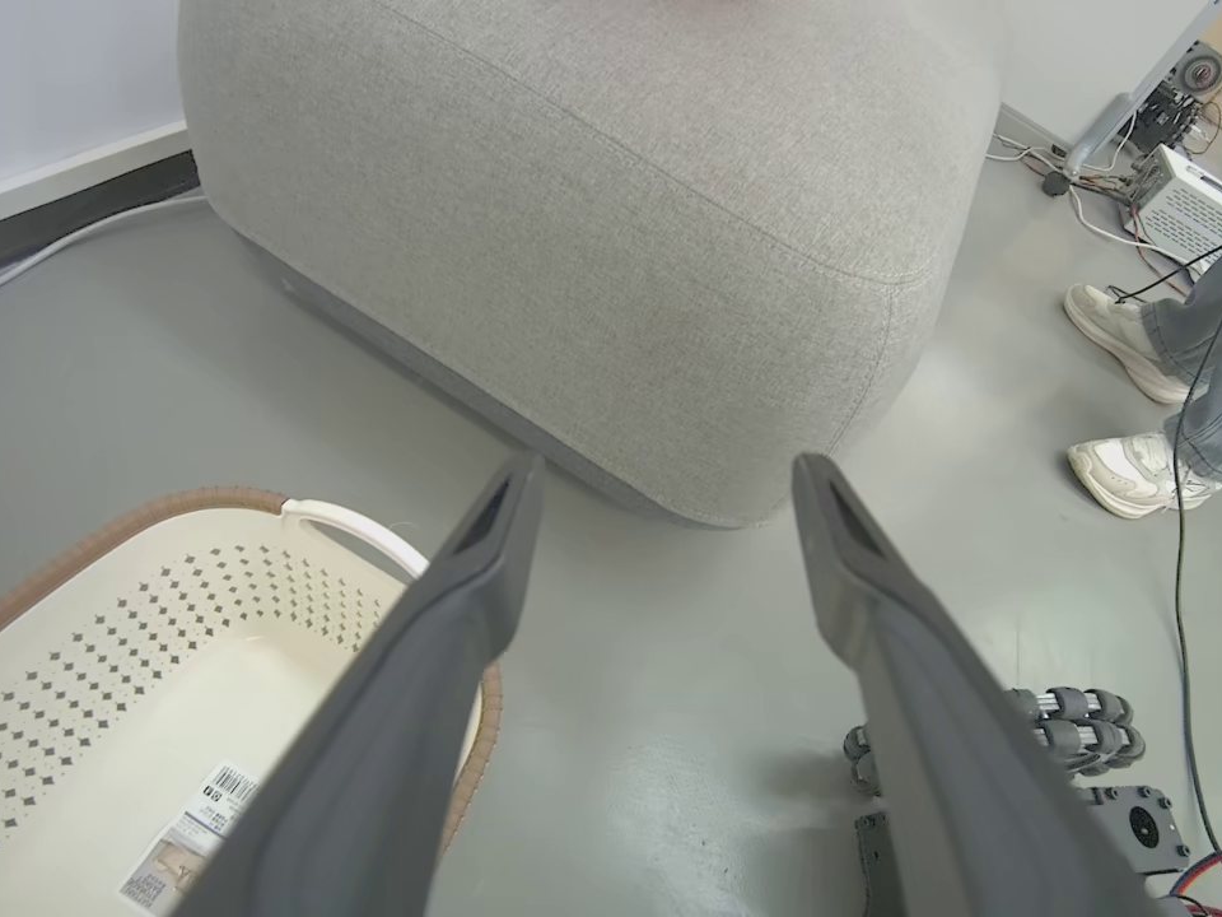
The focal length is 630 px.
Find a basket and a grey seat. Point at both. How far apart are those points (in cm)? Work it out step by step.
Basket: pixel (117, 698), depth ≈ 31.8 cm
Grey seat: pixel (615, 201), depth ≈ 31.4 cm
Difference in the image plane ≈ 36.9 cm
Depth difference = 31.8 − 31.4 = 0.4 cm
Straight-line distance = √(difference in the image plane² + depth difference²) = √(36.9² + 0.4²) = 36.9 cm
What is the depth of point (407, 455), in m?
0.49
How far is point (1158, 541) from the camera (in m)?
0.72
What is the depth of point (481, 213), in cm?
33.9
